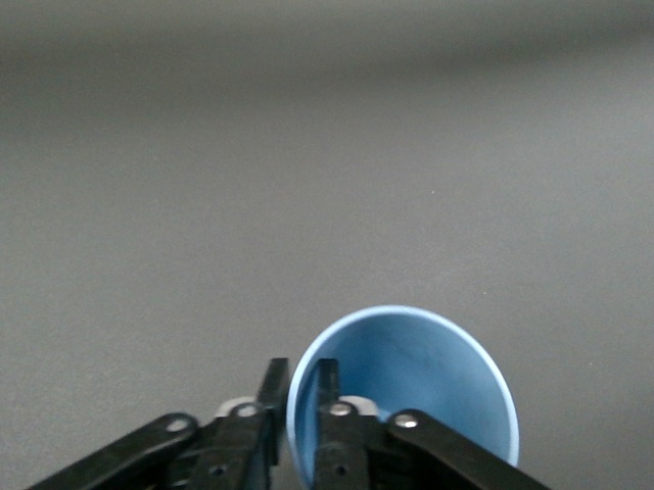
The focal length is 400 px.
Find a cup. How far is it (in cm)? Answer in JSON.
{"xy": [419, 366], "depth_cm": 18.4}
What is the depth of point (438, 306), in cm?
27.3
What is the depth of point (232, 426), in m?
0.111
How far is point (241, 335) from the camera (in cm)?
24.4
